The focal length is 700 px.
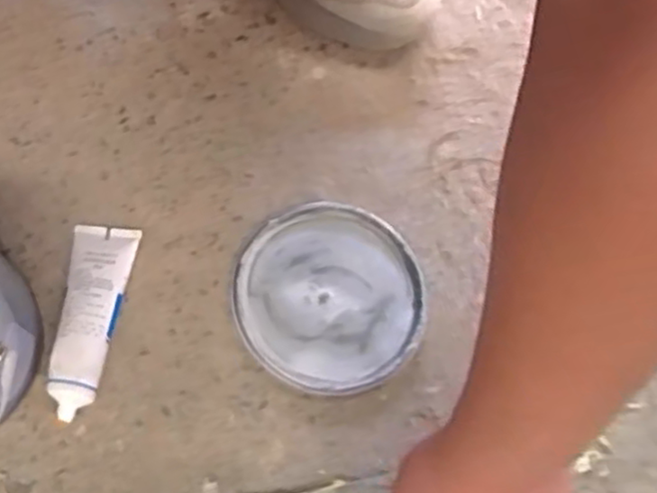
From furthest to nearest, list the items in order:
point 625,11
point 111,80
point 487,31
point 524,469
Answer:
point 487,31, point 111,80, point 524,469, point 625,11

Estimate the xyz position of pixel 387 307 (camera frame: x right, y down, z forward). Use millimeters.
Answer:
(41, 45, 564)

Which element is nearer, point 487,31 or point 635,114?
point 635,114

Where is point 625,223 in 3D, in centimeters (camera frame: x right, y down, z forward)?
(9.5, -0.9, 26.3)

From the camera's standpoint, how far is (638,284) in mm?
270

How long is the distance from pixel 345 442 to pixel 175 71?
1.074ft

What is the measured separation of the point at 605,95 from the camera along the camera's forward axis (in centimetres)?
24.8

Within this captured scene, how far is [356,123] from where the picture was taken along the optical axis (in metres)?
0.600

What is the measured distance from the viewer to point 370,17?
58.9 cm

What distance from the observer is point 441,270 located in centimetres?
59.6

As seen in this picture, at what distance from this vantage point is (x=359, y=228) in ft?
1.889

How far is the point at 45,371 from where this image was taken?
49.9 cm

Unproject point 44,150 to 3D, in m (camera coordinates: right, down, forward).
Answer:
(-0.235, -0.080, 0.547)

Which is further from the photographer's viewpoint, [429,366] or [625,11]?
[429,366]

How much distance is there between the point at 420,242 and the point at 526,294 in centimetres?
28.6

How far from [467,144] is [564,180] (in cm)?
36.0

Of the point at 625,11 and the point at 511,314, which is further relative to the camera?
the point at 511,314

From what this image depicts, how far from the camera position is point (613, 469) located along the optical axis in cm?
58.4

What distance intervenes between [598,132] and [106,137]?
0.408 m

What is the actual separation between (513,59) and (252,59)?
0.243 metres

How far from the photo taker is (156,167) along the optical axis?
1.840ft

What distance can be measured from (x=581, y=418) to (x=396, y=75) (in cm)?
37.7

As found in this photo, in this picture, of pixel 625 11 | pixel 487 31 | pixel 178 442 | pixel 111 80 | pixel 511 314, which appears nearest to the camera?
pixel 625 11
